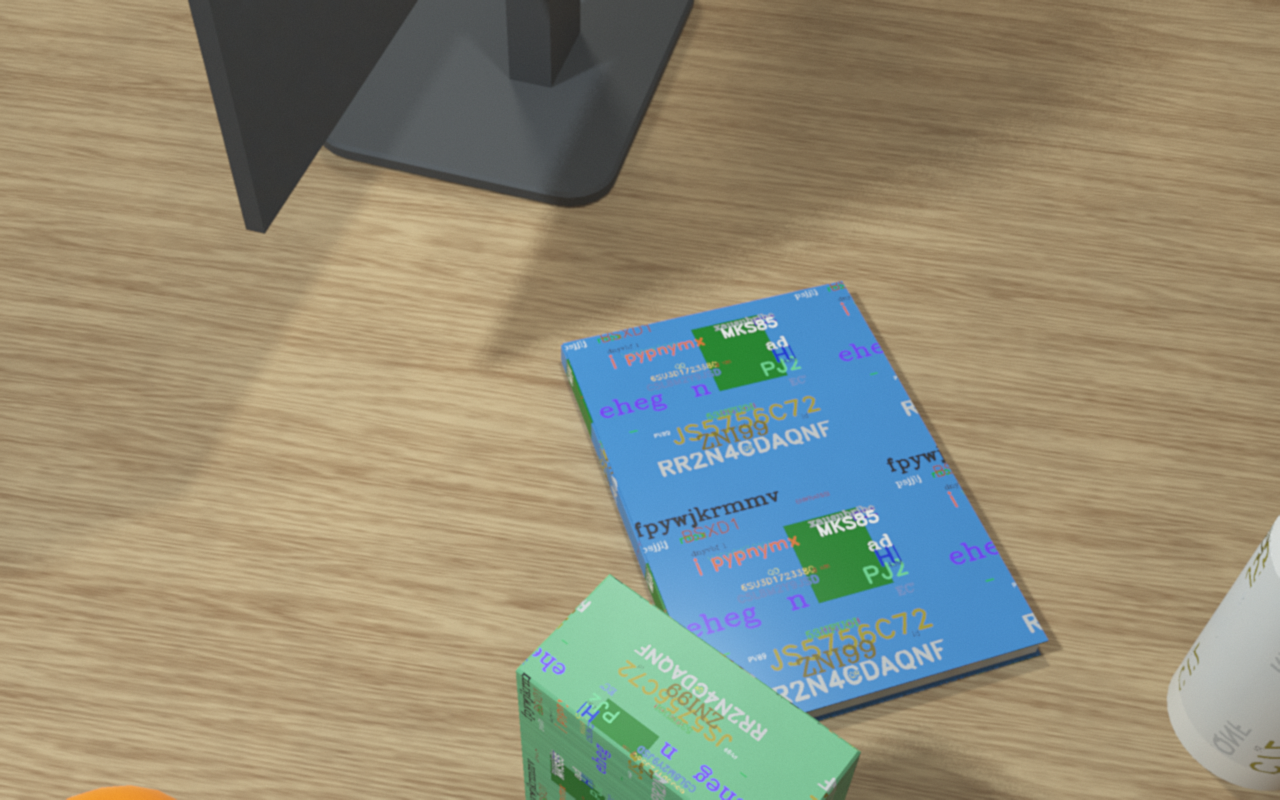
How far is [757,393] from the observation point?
66.1cm

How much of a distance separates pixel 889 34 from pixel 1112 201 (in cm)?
17.9

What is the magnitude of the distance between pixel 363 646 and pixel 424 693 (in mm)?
34

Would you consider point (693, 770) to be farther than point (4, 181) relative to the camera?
No

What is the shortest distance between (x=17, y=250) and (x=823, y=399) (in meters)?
0.414

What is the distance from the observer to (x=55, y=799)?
1.773 feet

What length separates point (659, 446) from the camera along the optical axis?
2.099 feet

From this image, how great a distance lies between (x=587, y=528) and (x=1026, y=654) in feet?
0.636

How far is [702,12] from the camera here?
86.9 cm

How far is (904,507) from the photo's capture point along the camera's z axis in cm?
62.3

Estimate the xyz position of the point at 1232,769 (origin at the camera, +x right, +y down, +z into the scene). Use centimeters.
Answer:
(23.1, 14.4, 55.3)

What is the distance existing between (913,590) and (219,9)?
1.156 ft

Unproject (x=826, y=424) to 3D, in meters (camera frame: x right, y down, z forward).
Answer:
(0.085, 0.011, 0.651)

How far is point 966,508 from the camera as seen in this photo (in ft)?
2.045

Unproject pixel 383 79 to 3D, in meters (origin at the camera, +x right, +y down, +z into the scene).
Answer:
(-0.145, -0.181, 0.803)

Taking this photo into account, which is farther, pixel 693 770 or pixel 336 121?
pixel 336 121

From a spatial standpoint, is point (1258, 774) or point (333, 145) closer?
point (1258, 774)

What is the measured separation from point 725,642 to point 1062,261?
301 mm

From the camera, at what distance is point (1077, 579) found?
0.617m

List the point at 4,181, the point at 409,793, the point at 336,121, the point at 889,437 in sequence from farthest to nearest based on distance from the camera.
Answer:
the point at 4,181
the point at 889,437
the point at 336,121
the point at 409,793

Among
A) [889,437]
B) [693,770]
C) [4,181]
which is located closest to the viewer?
[693,770]

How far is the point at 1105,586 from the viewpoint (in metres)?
0.615

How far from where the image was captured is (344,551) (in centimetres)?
61.5
